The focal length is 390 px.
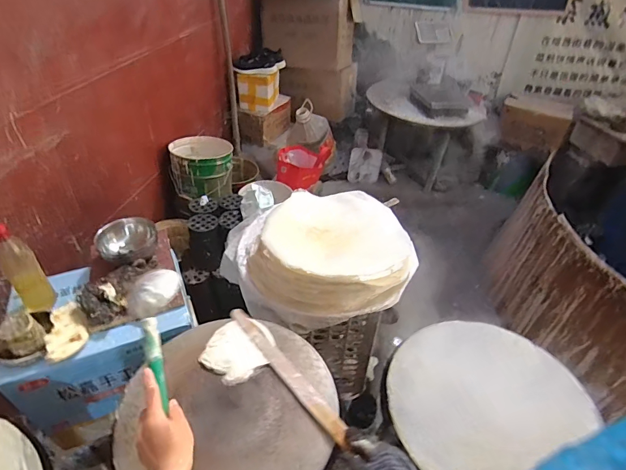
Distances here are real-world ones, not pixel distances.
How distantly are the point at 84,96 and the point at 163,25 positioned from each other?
0.65m

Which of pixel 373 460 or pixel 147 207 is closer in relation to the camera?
pixel 373 460

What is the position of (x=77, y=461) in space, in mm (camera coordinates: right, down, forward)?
(-842, 812, 1374)

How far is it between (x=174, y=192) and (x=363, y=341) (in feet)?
4.29

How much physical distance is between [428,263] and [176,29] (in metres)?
1.87

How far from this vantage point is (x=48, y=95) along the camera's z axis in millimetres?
1214

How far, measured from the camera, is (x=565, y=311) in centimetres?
160.8

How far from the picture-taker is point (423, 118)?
2687 millimetres

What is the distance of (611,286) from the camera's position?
1.39 m

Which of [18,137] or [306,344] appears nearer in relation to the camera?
[306,344]

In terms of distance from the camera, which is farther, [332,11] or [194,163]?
[332,11]

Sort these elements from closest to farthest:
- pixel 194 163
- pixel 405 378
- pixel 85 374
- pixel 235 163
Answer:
pixel 405 378, pixel 85 374, pixel 194 163, pixel 235 163

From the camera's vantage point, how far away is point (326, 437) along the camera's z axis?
652mm

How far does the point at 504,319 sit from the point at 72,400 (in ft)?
6.33

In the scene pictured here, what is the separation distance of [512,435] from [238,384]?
1.643ft

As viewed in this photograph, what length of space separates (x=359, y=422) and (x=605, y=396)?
3.107 feet

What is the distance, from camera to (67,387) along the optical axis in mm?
838

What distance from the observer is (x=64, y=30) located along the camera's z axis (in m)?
1.22

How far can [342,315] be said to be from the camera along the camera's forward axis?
89.9 cm

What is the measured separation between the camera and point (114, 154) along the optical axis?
5.218 feet

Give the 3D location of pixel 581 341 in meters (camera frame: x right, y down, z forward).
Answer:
(1.061, 0.421, 1.545)

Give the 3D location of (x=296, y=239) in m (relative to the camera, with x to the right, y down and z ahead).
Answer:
(-0.042, 0.012, 0.967)

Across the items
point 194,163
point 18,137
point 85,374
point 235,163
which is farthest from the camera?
point 235,163
